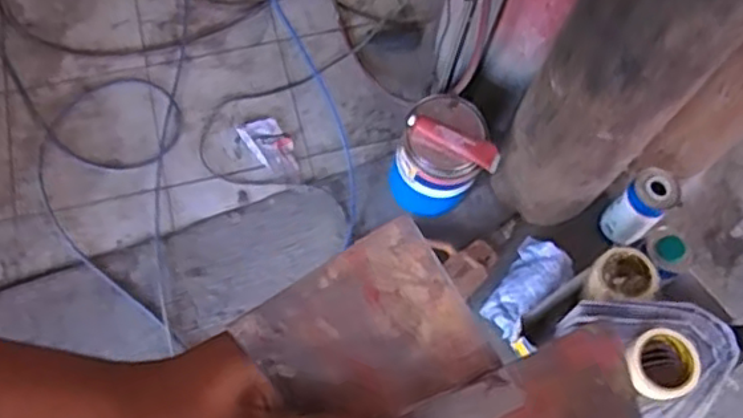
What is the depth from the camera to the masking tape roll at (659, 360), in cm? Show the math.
Opposite edges: (626, 364), (701, 364)
Physical span parallel to the image plane ≈ 11.4 cm
Span in pixels = 701 - 626 = 75 px
Focal length ≈ 740 px
Depth = focal length · physical span / span in pixels = 740 · 11.4 / 75 = 112.5 cm
